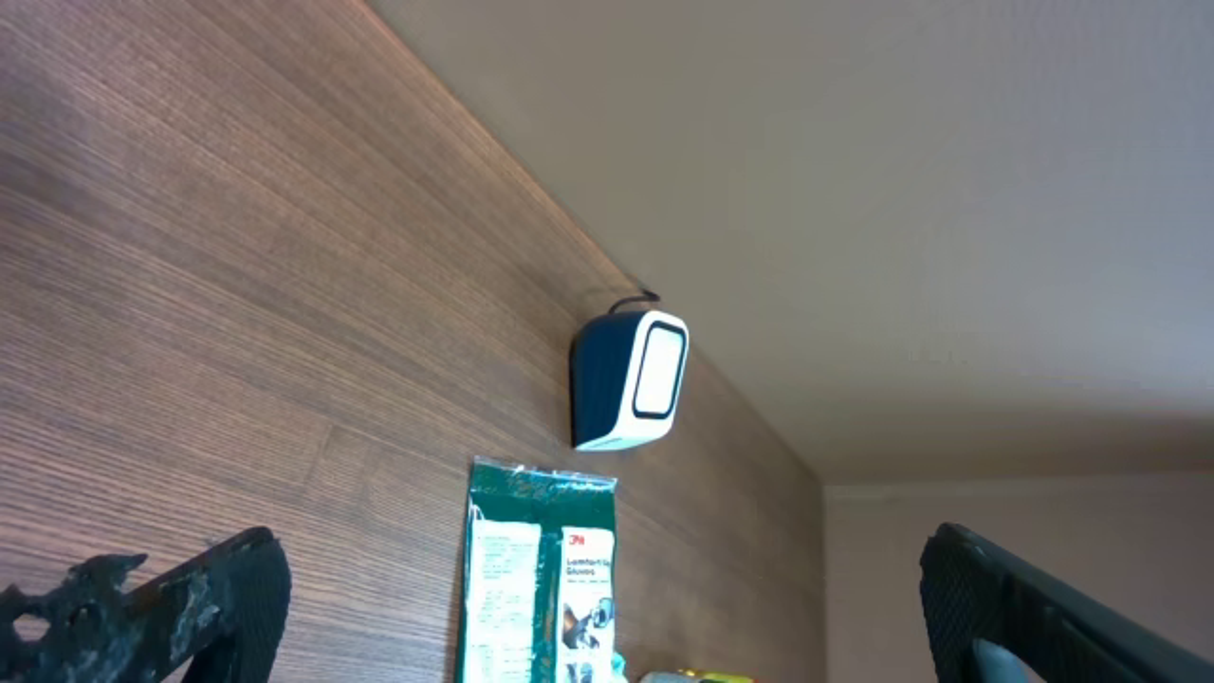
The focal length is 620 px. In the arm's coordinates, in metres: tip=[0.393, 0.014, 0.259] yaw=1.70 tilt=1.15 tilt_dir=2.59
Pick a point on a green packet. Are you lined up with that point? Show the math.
Green packet: pixel (537, 619)
Going straight down, the gripper lands at: (50, 552)
Offset right in the picture ≈ 0.273 m
Offset up in the picture ≈ -0.042 m
Picture right, in the arm's axes = (cos(yaw), sin(yaw)) = (cos(1.70), sin(1.70)) = (-0.129, 0.992)
Picture up, in the arm's axes = (-sin(yaw), cos(yaw)) = (-0.992, -0.129)
Move = offset right * picture right + offset up * picture up = 0.273 * (-0.129, 0.992) + (-0.042) * (-0.992, -0.129) = (0.006, 0.276) m
Goal = tip + move = (0.393, 0.014) + (0.006, 0.276) = (0.399, 0.290) m
Distance to move = sqrt(0.006^2 + 0.276^2) = 0.276 m
Lined up (within 0.02 m)? 0.276 >= 0.02, so no
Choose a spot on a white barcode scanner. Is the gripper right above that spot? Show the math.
White barcode scanner: pixel (630, 344)
Going straight down, the gripper lands at: (50, 552)
Offset right in the picture ≈ 0.317 m
Offset up in the picture ≈ 0.166 m
Picture right, in the arm's axes = (cos(yaw), sin(yaw)) = (cos(1.70), sin(1.70)) = (-0.129, 0.992)
Picture up, in the arm's axes = (-sin(yaw), cos(yaw)) = (-0.992, -0.129)
Move = offset right * picture right + offset up * picture up = 0.317 * (-0.129, 0.992) + 0.166 * (-0.992, -0.129) = (-0.206, 0.293) m
Goal = tip + move = (0.393, 0.014) + (-0.206, 0.293) = (0.187, 0.307) m
Distance to move = sqrt((-0.206)^2 + 0.293^2) = 0.358 m
Lined up (within 0.02 m)? 0.358 >= 0.02, so no
